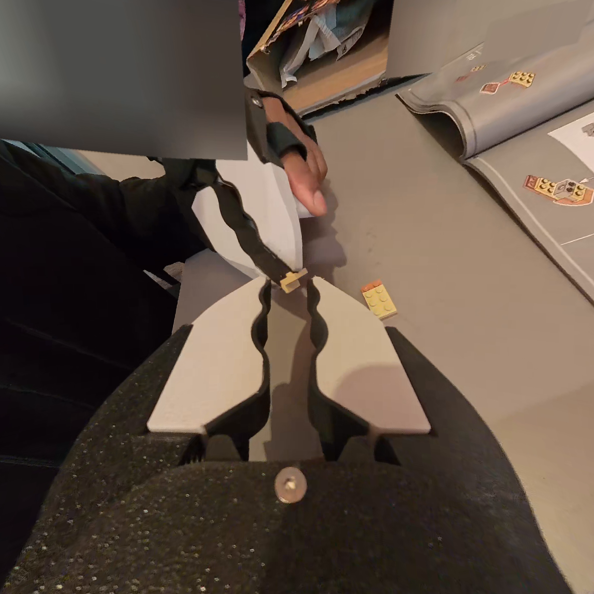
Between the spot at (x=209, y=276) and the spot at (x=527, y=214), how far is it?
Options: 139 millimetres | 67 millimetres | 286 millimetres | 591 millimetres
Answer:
286 millimetres
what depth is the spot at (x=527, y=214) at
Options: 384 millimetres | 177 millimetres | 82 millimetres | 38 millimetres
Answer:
177 millimetres
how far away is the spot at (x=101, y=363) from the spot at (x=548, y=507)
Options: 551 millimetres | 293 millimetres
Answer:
293 millimetres
